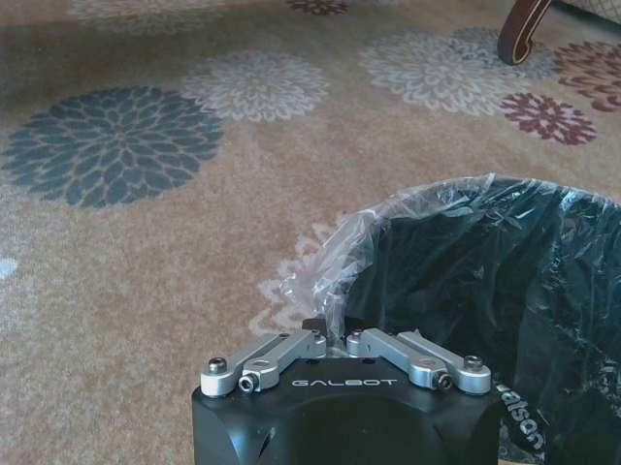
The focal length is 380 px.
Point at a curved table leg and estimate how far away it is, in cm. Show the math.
Location: (516, 24)
Opposite edges: (506, 22), (532, 33)
Apparent size = sqrt((532 - 506)^2 + (33 - 22)^2) = 28 px
Real size: about 7.3 cm
Depth = focal length * real size / apparent size = 380 * 7.3 / 28 = 99.1 cm
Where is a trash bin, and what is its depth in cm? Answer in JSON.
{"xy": [501, 266], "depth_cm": 24.2}
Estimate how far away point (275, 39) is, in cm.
104.8
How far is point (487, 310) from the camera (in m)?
0.25
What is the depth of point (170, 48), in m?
0.96
